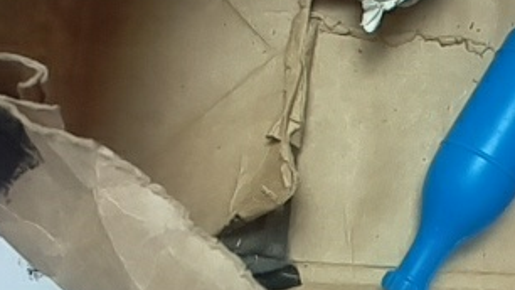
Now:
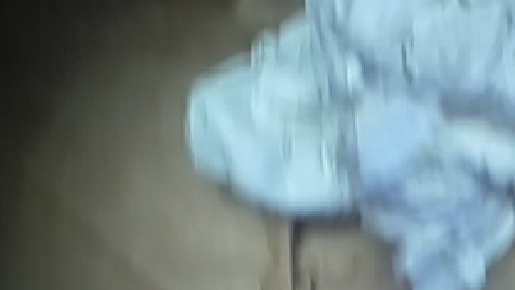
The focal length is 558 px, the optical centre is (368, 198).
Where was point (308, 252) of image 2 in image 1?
[318, 10]
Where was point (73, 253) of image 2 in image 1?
out of view
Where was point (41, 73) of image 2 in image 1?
out of view
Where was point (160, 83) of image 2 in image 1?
out of view
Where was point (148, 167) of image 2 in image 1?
out of view
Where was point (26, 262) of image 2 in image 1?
out of view
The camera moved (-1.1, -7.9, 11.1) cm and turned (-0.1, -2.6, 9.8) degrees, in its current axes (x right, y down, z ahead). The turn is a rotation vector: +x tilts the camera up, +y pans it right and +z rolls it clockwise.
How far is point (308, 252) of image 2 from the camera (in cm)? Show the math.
In image 1: (318, 10)
Lens distortion: small
With the camera's turn undone = (318, 10) rotated by (0.1, 2.6, -9.8) degrees = (312, 19)
Disparity in y = 19 - 252 = -233 px
Pixels from centre = 19 - 198 = -179 px
Depth = (focal length · move down - pixels from centre · move ahead) / disparity = (558 · (-7.9) - (-179) · 11.1) / (-233) = (-4408.2 - (-1986.9)) / (-233) = -2421.3 / (-233) = 10.4 cm
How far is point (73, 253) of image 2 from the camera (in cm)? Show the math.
In image 1: out of view, so can't triangulate
Estimated depth ≈ 10.4 cm
